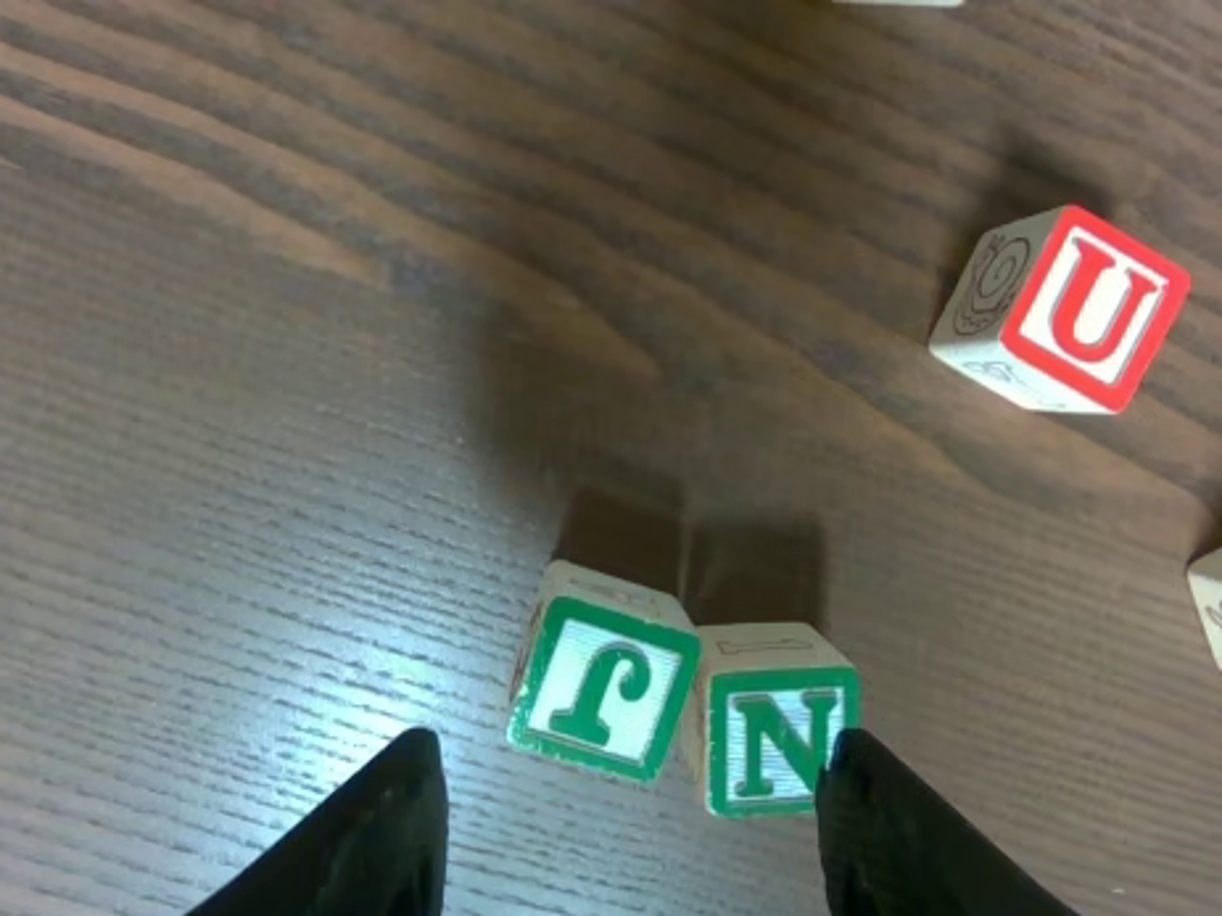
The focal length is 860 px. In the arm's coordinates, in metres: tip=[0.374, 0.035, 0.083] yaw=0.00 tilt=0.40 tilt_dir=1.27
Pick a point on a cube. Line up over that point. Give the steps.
Cube: at (605, 669)
Spot straight below the gripper: (578, 637)
Gap right in the picture ≈ 0.005 m
Gap up in the picture ≈ -0.006 m
Picture right, in the arm's axes = (cos(yaw), sin(yaw)) = (cos(0.00), sin(0.00)) = (1.000, 0.000)
Picture up, in the arm's axes = (-sin(yaw), cos(yaw)) = (0.000, 1.000)
Move = gap right × picture right + gap up × picture up = 0.005 × (1.000, 0.000) + (-0.006) × (0.000, 1.000) = (0.005, -0.006) m
Target = tip + move = (0.374, 0.035) + (0.005, -0.006) = (0.379, 0.029) m
Distance to move = √(0.005² + (-0.006)²) = 0.008 m
Already lined up (within 0.02 m)? 0.008 < 0.02, so yes
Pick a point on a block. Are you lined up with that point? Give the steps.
Block: at (1070, 299)
Spot straight below the gripper: (578, 637)
Gap right in the picture ≈ 0.092 m
Gap up in the picture ≈ 0.063 m
Picture right, in the arm's axes = (cos(yaw), sin(yaw)) = (cos(0.00), sin(0.00)) = (1.000, 0.000)
Picture up, in the arm's axes = (-sin(yaw), cos(yaw)) = (0.000, 1.000)
Move = gap right × picture right + gap up × picture up = 0.092 × (1.000, 0.000) + 0.063 × (0.000, 1.000) = (0.092, 0.063) m
Target = tip + move = (0.374, 0.035) + (0.092, 0.063) = (0.466, 0.098) m
Distance to move = √(0.092² + 0.063²) = 0.112 m
Lined up (within 0.02 m)? 0.112 ≥ 0.02, so no
